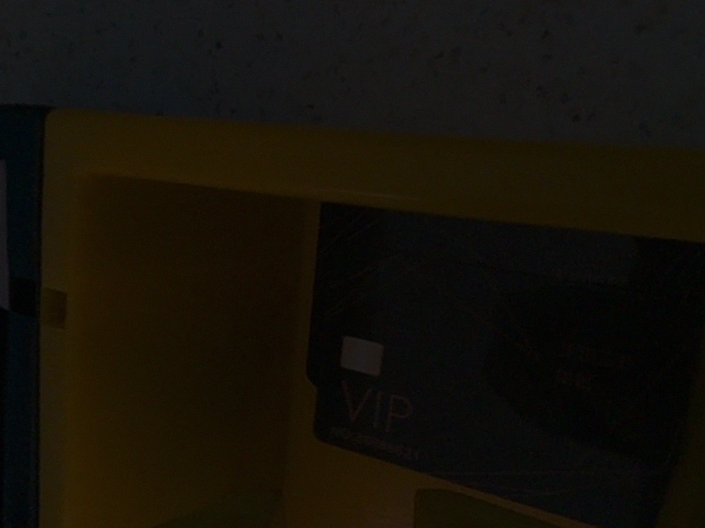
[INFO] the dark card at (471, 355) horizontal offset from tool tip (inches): 1.2 right
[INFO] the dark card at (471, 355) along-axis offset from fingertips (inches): 2.5
